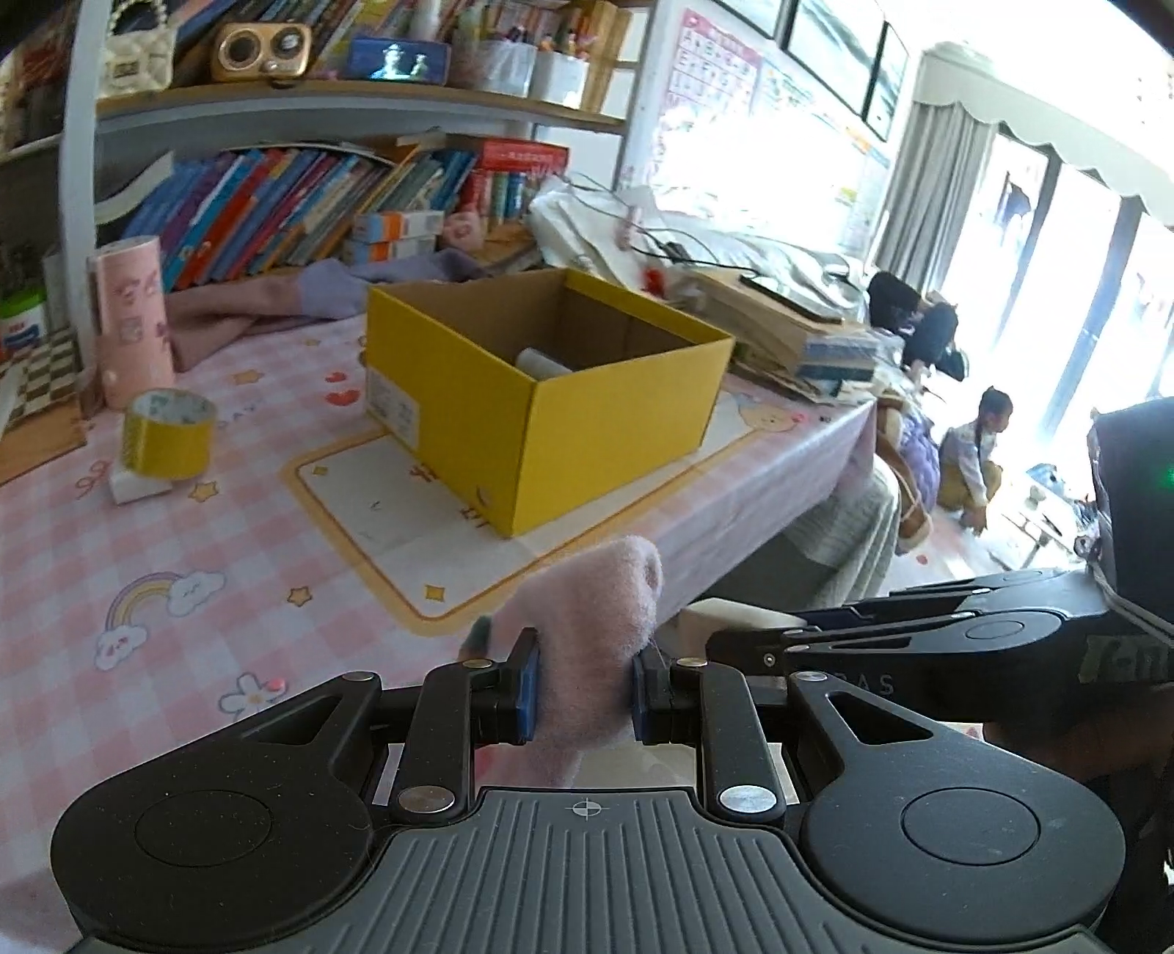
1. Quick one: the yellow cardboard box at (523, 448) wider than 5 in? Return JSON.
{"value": true}
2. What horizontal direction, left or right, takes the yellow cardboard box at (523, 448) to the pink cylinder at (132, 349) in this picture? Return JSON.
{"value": "left"}
